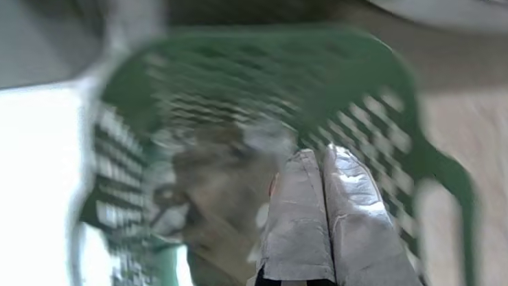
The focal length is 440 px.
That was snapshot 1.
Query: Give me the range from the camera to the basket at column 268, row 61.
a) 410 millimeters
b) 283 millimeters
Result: a) 410 millimeters
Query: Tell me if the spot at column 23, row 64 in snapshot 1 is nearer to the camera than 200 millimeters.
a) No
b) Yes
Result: a) No
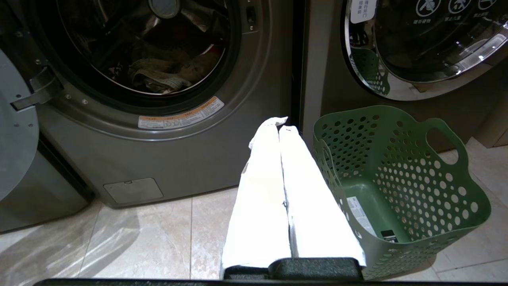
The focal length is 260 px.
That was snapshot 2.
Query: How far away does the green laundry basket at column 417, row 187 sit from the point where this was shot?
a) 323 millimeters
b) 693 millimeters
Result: b) 693 millimeters
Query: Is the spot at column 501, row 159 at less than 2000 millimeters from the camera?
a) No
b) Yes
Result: b) Yes
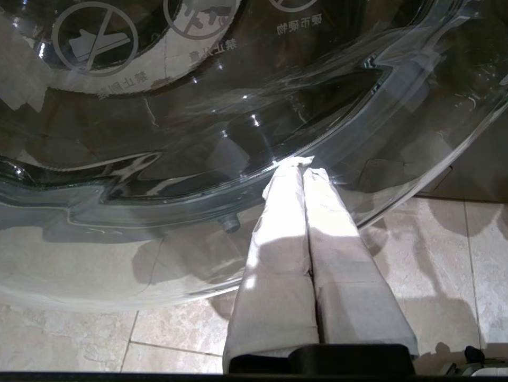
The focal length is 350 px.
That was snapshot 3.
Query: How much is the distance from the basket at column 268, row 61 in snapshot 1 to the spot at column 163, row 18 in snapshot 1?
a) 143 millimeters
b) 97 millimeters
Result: b) 97 millimeters
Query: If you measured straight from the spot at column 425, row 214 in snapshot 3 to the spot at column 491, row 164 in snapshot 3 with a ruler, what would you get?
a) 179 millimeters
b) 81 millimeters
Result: a) 179 millimeters
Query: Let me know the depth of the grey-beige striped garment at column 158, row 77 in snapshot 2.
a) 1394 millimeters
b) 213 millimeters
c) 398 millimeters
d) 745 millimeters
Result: d) 745 millimeters
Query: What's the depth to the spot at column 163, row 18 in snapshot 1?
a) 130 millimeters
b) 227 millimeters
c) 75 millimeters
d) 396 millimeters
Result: d) 396 millimeters
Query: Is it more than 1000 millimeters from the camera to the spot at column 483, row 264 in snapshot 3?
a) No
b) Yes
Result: a) No
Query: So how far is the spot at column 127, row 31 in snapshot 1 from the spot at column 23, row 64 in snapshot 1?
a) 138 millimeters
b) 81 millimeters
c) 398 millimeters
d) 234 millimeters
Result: a) 138 millimeters
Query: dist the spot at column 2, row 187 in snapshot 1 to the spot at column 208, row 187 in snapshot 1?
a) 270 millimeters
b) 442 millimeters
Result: a) 270 millimeters
